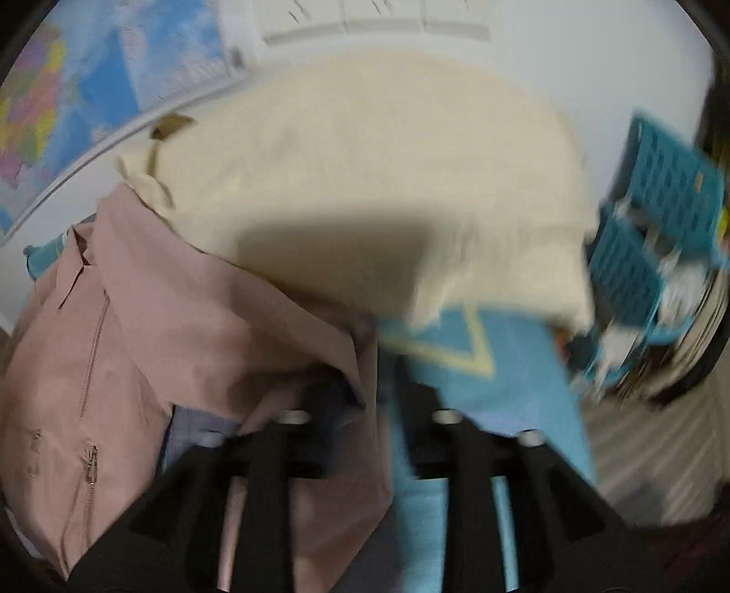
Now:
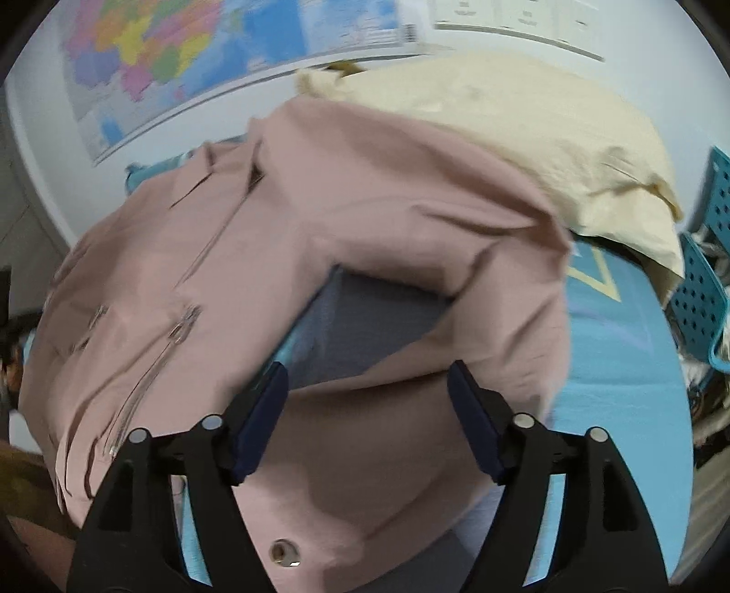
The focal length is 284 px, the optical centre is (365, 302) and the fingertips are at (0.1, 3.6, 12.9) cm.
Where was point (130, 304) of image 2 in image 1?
[55, 430]
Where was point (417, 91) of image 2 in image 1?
[225, 156]
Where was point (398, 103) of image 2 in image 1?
[203, 181]
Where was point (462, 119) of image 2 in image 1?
[259, 199]
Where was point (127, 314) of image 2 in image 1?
[55, 440]
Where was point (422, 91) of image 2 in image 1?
[230, 154]
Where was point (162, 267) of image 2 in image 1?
[65, 390]
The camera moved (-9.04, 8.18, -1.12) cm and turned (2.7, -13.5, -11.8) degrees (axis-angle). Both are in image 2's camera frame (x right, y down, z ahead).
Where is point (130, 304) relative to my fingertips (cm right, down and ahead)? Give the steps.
Same point in image 1: (55, 430)
Lens distortion: too large to triangulate
Depth by eye ≈ 22.2 cm
Right of the camera ≈ -24.6 cm
Down from the camera ≈ 0.3 cm
From the fingertips = (right, down, depth) − fingertips = (-24.6, 0.3, 22.2) − (0.1, 3.6, 12.9) = (-24.7, -3.3, 9.3) cm
Between the fingers? no
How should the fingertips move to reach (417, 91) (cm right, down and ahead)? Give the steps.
Same point in image 1: (225, 156)
Lens distortion: too large to triangulate
Depth by eye ≈ 21.1 cm
Right of the camera ≈ 5.0 cm
Down from the camera ≈ -20.0 cm
From the fingertips = (right, down, depth) − fingertips = (5.0, -20.0, 21.1) − (0.1, 3.6, 12.9) = (4.9, -23.6, 8.2) cm
Between the fingers? no
